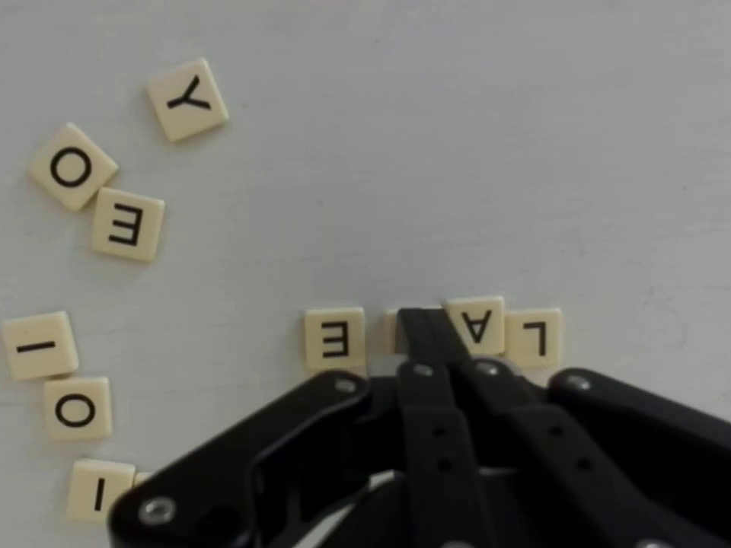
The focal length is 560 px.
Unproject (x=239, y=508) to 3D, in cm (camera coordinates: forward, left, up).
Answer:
(8.6, 2.0, -3.7)

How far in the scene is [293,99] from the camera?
6.50 inches

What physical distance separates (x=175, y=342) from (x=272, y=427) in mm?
77

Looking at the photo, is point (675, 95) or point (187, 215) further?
point (675, 95)

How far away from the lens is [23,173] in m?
0.155

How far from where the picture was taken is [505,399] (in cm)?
11.5

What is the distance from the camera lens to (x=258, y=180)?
0.167 metres

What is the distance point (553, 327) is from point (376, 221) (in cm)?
6.7

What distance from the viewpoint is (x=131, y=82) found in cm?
15.7

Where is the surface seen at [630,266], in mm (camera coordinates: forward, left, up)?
(190, -87, 2)

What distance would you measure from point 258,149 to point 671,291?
143 mm

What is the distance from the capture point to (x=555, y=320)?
0.608ft

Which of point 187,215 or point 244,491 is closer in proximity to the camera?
point 244,491

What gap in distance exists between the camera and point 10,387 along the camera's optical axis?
163 millimetres

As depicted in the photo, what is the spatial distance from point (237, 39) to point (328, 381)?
0.104 metres

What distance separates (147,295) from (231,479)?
0.299 feet

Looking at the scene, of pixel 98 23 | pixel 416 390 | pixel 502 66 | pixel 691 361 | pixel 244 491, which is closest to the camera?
pixel 244 491

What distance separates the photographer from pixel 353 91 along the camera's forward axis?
16.8cm

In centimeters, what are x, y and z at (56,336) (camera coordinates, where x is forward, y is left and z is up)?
(16.0, 9.2, -1.9)

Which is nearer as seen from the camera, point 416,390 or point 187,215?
point 416,390

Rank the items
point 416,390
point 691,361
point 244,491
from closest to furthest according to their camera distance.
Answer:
point 244,491 → point 416,390 → point 691,361

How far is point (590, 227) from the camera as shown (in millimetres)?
186

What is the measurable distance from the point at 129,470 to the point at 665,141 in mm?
199
